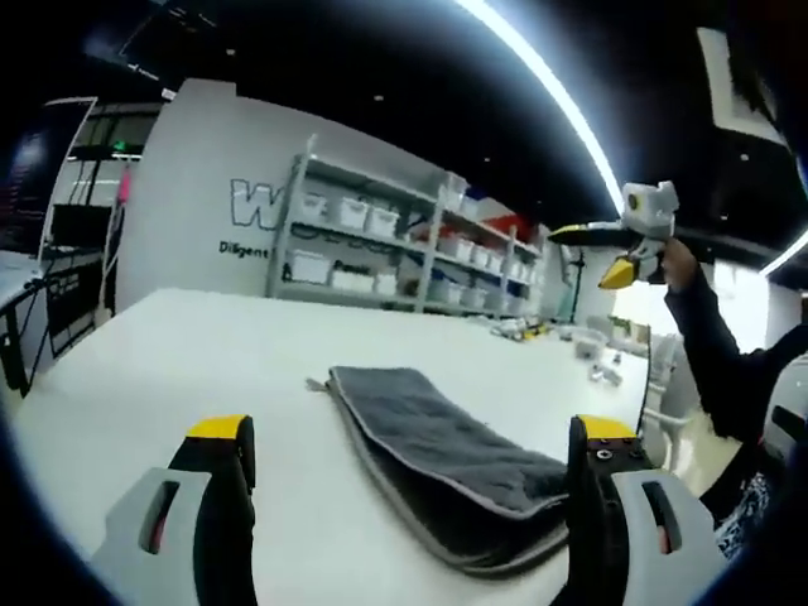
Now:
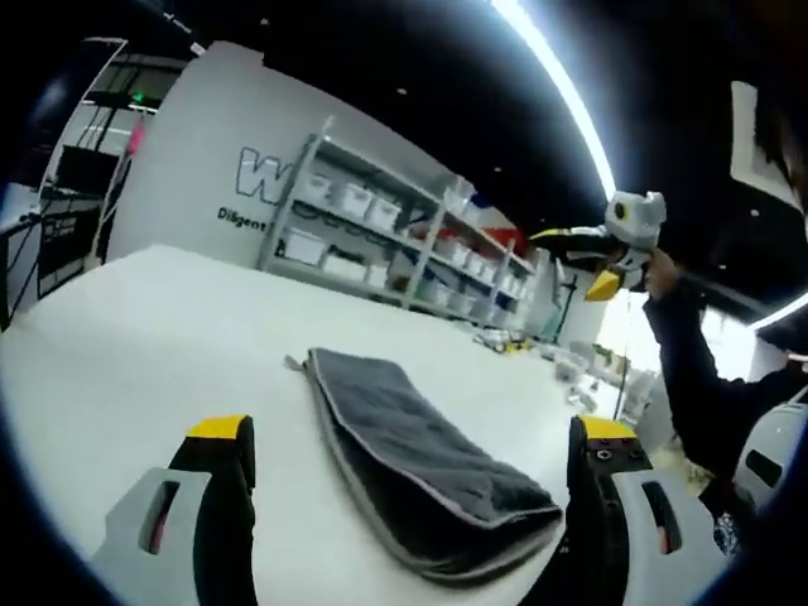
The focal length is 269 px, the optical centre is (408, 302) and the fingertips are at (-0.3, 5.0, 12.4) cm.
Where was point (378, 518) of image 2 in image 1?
[418, 523]
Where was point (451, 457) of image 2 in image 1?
[480, 454]
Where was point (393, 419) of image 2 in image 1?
[418, 425]
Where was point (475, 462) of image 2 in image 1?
[505, 455]
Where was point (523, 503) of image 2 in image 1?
[555, 488]
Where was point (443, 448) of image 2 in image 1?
[472, 446]
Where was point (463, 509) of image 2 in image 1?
[496, 502]
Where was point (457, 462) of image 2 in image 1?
[487, 458]
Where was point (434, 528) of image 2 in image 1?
[470, 525]
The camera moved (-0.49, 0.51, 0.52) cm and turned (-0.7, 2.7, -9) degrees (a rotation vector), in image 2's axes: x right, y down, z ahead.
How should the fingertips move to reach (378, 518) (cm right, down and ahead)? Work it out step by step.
Same point in image 1: (418, 523)
Lens distortion: too large to triangulate
Estimated depth ≈ 15.4 cm
Right of the camera ≈ -2.3 cm
Down from the camera ≈ 16.4 cm
Offset = (right, down, depth) − fingertips = (-2.3, 16.4, 15.4) − (-0.3, 5.0, 12.4) = (-2.0, 11.4, 3.0) cm
Would closing now pinch that exact spot? no
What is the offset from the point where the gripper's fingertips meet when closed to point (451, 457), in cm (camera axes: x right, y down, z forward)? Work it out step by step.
Same point in image 1: (480, 454)
Lens distortion: too large to triangulate
Estimated depth ≈ 22.8 cm
Right of the camera ≈ 4.1 cm
Down from the camera ≈ 15.2 cm
Offset = (right, down, depth) − fingertips = (4.1, 15.2, 22.8) − (-0.3, 5.0, 12.4) = (4.4, 10.2, 10.4) cm
Would closing now pinch that exact spot? no
